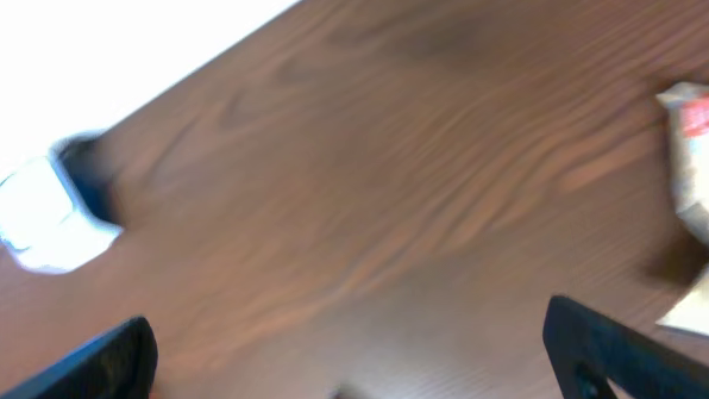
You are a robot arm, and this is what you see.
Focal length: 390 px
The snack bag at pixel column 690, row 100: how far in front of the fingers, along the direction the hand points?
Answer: Approx. 273 mm.
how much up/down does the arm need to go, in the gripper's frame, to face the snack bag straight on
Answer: Up 8 mm.
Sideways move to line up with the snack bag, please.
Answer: Right 311 mm.
